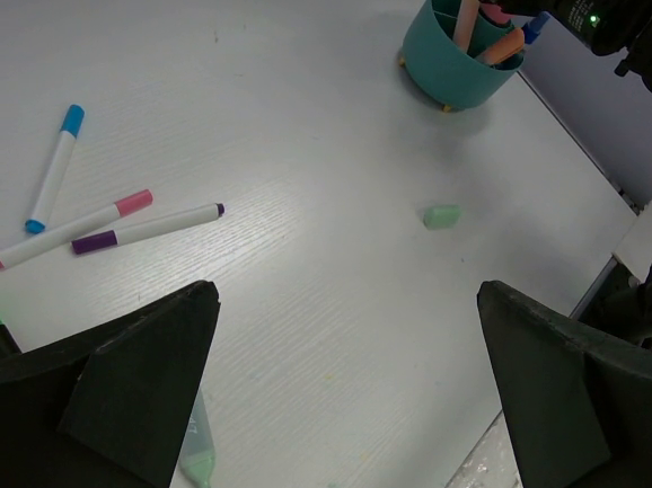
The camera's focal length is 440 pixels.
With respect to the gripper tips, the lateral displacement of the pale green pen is 114 millimeters to the left.
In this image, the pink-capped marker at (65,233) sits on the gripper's left.
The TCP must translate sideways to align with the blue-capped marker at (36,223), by 241 millimeters to the left.
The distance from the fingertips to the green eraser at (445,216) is 370 millimeters.
